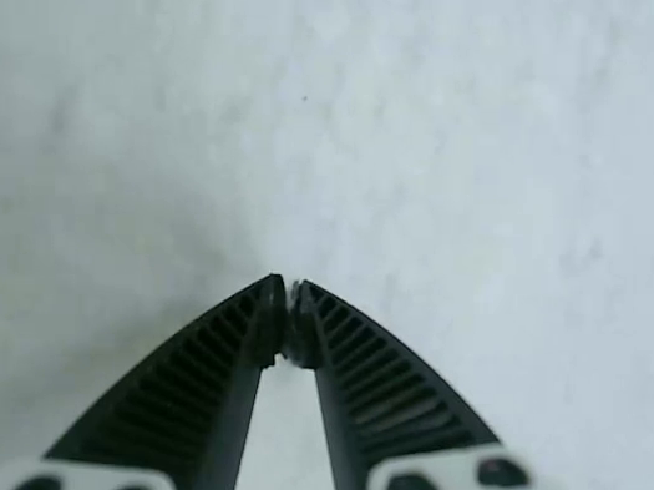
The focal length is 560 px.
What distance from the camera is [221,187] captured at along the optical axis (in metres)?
0.137

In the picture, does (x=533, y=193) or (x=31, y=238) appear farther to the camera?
(x=533, y=193)

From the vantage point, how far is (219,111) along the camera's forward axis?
5.34 inches

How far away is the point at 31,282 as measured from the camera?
0.123m

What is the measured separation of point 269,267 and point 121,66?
5.9cm

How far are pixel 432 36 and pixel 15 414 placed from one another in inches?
5.56

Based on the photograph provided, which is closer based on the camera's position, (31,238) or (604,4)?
(31,238)

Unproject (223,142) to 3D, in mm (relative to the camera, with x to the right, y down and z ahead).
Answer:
(-25, -25, 136)

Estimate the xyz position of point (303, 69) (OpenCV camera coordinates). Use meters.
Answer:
(-0.006, -0.045, 0.144)

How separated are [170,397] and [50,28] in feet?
0.278

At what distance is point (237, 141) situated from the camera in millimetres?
138

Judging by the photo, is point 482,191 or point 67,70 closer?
point 67,70

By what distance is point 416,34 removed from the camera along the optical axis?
155mm

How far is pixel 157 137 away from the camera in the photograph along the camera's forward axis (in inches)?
5.09

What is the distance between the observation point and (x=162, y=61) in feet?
0.426

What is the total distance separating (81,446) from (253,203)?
71 mm

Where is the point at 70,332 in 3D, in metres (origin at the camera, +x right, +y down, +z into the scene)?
(-0.058, 0.020, 0.127)

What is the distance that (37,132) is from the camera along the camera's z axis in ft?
0.397

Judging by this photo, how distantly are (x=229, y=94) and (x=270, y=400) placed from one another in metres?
0.080

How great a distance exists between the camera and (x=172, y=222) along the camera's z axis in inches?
5.25

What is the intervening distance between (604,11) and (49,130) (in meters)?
0.166
